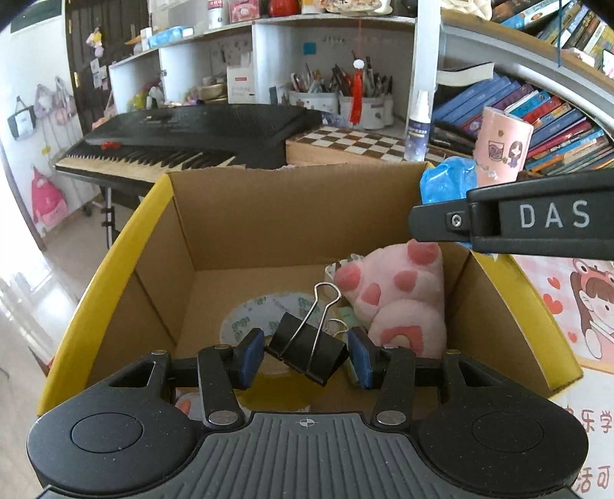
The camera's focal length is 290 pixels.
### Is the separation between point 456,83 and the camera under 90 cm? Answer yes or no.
Yes.

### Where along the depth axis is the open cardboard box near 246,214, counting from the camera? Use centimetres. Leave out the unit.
25.1

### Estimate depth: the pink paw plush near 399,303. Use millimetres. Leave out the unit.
186

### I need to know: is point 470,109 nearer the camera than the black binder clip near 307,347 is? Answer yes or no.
No.

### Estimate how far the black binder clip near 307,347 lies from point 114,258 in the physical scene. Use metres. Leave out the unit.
0.122

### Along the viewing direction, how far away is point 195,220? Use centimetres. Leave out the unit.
25.0

